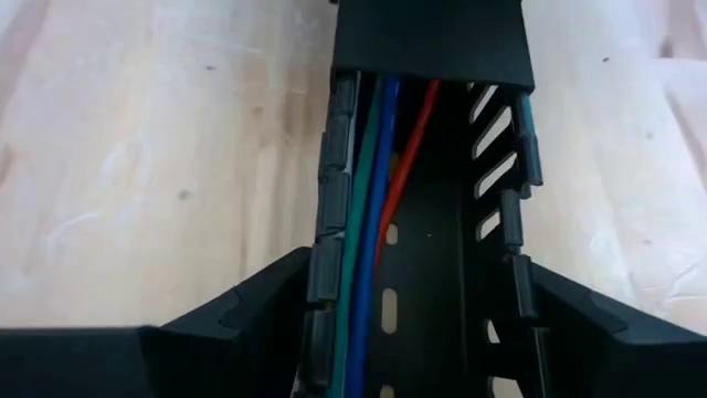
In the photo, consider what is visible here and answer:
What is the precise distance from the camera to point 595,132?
0.486ft

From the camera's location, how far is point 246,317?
0.062 meters

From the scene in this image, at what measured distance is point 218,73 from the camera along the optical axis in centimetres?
13.6

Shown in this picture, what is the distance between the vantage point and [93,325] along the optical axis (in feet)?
0.330

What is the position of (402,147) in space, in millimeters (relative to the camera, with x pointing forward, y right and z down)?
(118, 15, -18)

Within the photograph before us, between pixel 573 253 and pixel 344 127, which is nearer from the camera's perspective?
pixel 344 127

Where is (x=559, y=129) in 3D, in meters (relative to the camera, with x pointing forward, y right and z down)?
(0.146, 0.084, -0.030)

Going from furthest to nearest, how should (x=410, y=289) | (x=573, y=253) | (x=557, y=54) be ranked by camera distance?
(x=557, y=54), (x=573, y=253), (x=410, y=289)

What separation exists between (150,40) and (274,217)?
0.291 ft

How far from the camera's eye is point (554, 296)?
2.80 inches

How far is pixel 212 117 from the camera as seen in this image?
0.423 feet

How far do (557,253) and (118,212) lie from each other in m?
0.148

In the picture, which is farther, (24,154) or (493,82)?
(24,154)

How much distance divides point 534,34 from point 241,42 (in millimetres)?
133

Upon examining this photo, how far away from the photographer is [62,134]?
119mm

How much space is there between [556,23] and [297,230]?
0.526 feet

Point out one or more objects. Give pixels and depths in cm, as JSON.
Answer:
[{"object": "black slotted channel", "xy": [431, 289], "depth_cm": 10.5}]

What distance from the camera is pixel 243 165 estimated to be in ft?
0.405
